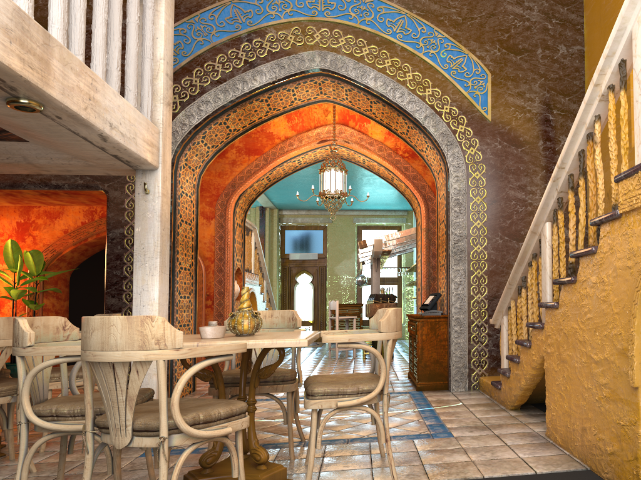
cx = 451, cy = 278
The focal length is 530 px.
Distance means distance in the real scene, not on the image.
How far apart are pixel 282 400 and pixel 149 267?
272 centimetres

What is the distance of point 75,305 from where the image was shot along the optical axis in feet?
33.6

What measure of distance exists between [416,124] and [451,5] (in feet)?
5.82

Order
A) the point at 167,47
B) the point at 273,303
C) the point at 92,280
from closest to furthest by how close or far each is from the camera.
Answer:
the point at 167,47 → the point at 92,280 → the point at 273,303

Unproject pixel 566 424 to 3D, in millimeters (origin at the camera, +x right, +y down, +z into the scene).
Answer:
(950, 1165, 4233)

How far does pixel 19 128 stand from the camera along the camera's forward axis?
378cm

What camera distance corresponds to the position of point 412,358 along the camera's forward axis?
8.25 m

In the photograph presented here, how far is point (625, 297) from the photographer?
330 centimetres

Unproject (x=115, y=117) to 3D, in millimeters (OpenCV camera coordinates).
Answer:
(-2505, -1196, 3970)

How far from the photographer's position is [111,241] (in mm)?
6696

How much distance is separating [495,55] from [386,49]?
1550 millimetres

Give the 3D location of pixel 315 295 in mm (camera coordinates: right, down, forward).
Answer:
(-4486, 580, 17987)

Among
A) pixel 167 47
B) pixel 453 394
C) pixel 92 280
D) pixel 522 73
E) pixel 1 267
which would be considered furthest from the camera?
pixel 92 280

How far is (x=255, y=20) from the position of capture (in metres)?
7.11

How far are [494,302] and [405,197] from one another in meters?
4.87

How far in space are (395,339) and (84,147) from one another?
2.87m

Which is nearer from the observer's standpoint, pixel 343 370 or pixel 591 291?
pixel 591 291

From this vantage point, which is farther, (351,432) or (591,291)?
(351,432)

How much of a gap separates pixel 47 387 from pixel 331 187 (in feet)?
20.8

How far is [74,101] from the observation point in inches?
134

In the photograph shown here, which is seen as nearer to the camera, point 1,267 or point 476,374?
point 476,374

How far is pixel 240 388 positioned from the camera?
372 cm

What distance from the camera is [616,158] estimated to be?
362cm
